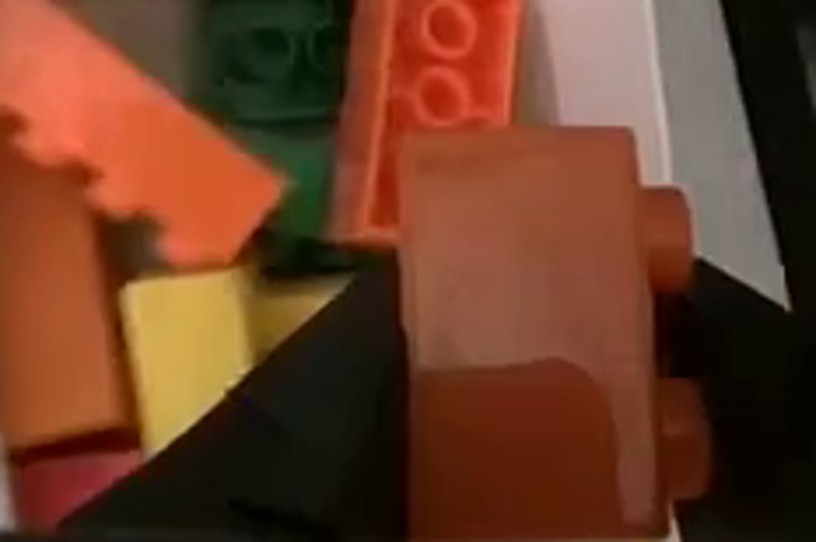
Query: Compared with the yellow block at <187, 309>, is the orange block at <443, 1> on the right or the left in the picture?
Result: Right.
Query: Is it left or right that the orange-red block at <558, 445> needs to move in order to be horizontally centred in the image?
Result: Left.
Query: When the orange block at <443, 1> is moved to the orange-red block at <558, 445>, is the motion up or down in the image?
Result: Down.
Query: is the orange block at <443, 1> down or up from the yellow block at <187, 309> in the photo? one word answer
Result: Up.
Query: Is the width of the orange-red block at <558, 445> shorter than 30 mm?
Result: Yep.
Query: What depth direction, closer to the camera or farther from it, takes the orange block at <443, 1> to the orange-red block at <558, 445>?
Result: Closer.
